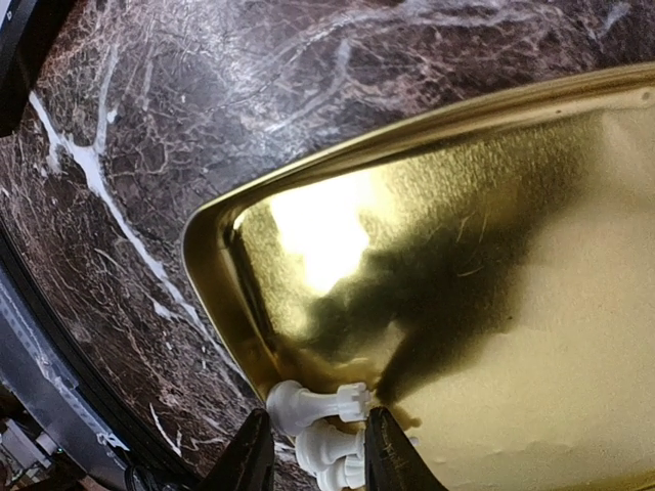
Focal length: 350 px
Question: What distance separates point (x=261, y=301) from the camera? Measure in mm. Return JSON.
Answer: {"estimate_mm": 96}

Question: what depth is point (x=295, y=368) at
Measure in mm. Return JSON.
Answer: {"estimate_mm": 104}

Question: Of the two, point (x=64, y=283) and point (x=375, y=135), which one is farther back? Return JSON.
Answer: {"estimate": "point (x=64, y=283)"}

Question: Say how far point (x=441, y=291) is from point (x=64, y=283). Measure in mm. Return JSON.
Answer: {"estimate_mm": 168}

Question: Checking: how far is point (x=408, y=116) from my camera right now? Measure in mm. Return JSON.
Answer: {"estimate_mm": 65}

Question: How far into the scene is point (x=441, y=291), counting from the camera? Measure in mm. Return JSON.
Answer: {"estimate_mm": 77}

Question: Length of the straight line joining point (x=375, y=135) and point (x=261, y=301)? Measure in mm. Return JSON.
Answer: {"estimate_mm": 55}

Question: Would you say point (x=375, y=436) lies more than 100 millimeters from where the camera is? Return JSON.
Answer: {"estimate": false}

